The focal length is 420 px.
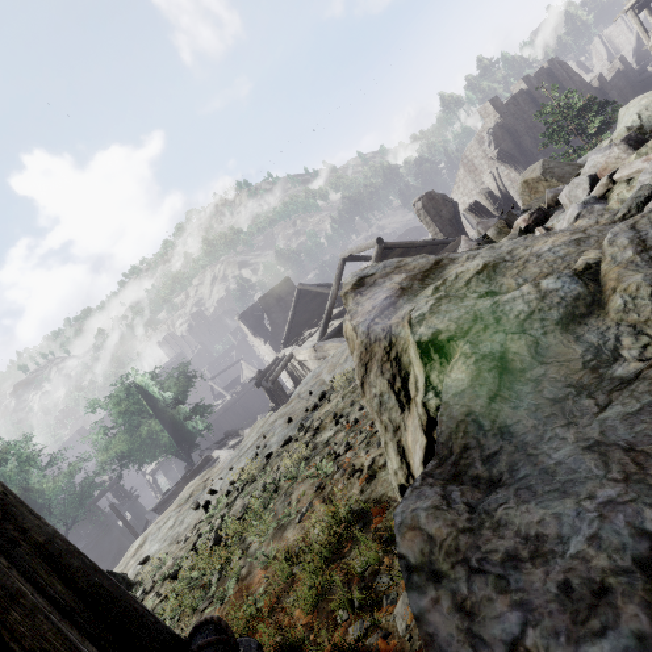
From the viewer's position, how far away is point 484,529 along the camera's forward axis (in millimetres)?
1155

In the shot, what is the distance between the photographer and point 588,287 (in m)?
2.06

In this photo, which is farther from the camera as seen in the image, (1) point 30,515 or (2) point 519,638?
(1) point 30,515

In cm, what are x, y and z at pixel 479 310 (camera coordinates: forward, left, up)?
(215, -78, 8)

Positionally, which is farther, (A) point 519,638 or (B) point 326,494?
(B) point 326,494

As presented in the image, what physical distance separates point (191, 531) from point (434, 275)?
16.3ft

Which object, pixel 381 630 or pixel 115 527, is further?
pixel 115 527

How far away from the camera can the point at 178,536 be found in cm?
643

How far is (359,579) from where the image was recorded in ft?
8.95

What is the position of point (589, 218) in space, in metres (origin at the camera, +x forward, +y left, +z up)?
(3.69, -2.33, 0.96)

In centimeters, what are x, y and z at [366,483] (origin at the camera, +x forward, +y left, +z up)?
(362, -33, -129)

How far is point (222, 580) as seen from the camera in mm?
3892

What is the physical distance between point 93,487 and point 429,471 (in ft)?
124

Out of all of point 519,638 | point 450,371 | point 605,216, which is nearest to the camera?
point 519,638

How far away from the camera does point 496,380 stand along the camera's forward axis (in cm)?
170

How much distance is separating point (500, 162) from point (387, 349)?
116 feet

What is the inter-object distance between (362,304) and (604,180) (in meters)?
3.30

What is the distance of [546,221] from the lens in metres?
5.54

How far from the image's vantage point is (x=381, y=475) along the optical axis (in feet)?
11.7

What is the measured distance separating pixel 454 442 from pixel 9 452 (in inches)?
1402

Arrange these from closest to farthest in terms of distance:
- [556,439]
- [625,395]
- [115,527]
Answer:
1. [556,439]
2. [625,395]
3. [115,527]

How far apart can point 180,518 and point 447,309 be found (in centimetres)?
634

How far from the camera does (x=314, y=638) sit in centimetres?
244
